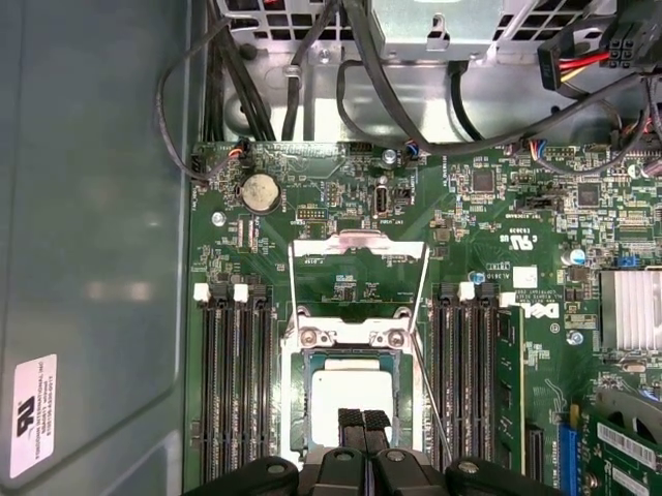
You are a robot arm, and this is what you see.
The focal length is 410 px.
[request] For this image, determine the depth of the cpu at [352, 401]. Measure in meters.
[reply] about 0.211 meters
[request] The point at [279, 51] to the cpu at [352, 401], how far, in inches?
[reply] about 8.2 inches
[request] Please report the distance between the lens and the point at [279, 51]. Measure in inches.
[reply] about 9.8 inches
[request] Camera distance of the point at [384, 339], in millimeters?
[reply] about 216 millimeters
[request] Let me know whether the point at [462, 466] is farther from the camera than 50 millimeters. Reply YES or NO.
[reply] YES
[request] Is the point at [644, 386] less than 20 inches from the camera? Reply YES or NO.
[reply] YES
